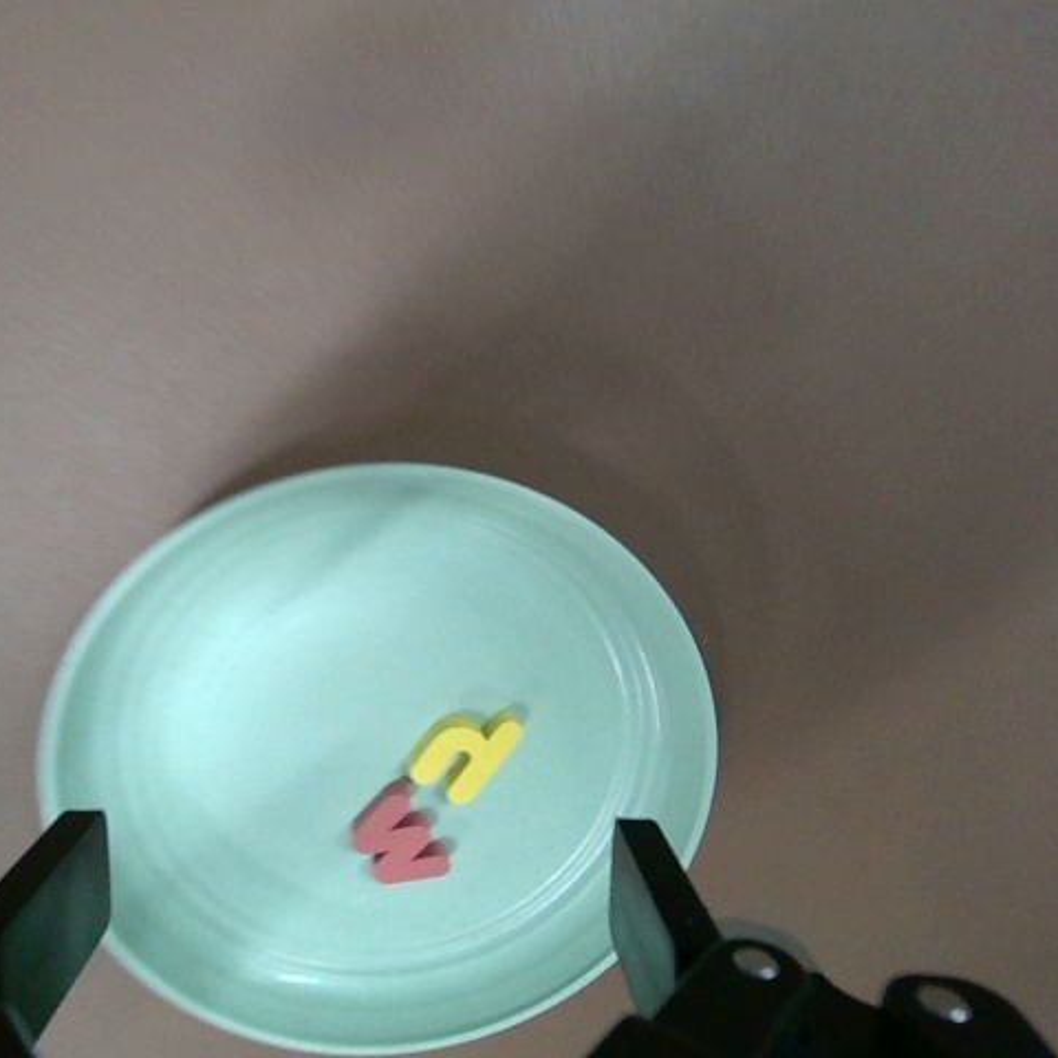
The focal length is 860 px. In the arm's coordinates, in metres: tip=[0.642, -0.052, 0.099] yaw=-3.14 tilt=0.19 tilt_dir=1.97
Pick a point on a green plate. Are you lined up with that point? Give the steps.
Green plate: at (261, 673)
Spot straight below the gripper: (357, 655)
Offset right in the picture: about -0.030 m
Offset up in the picture: about -0.005 m
Picture right, in the arm's axes = (cos(yaw), sin(yaw)) = (cos(-3.14), sin(-3.14)) = (-1.000, -0.002)
Picture up, in the arm's axes = (-sin(yaw), cos(yaw)) = (0.002, -1.000)
Move = offset right * picture right + offset up * picture up = -0.030 * (-1.000, -0.002) + (-0.005) * (0.002, -1.000) = (0.030, 0.005) m
Target = tip + move = (0.642, -0.052) + (0.030, 0.005) = (0.672, -0.047) m
Length of the move = sqrt(0.030^2 + 0.005^2) = 0.030 m
Lined up (within 0.02 m)? 0.030 >= 0.02, so no
